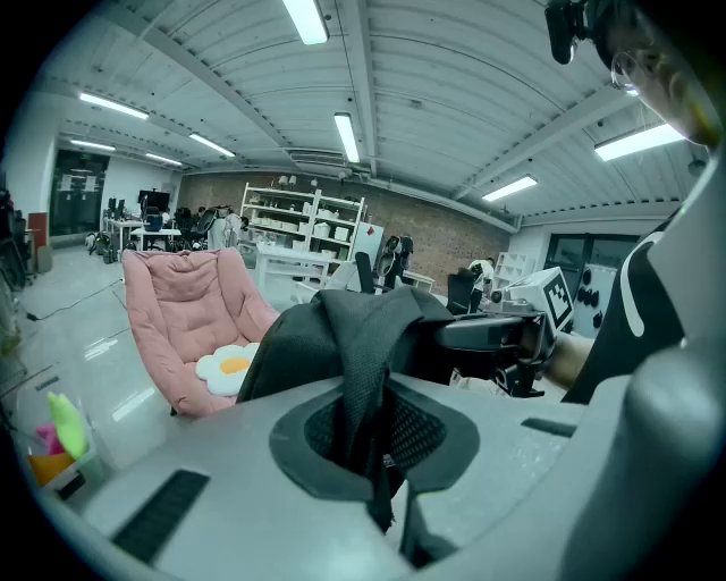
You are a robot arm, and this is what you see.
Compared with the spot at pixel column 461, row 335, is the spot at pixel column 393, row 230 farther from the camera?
yes

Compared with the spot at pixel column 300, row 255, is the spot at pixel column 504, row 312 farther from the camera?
no

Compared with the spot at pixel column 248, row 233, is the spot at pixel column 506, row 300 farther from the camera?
no

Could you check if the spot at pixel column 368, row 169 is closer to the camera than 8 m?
yes

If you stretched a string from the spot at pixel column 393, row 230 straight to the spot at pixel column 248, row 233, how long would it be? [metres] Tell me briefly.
Just about 3.52 m.

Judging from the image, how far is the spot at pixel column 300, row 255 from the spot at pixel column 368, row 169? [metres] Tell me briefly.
Roughly 2.86 m.

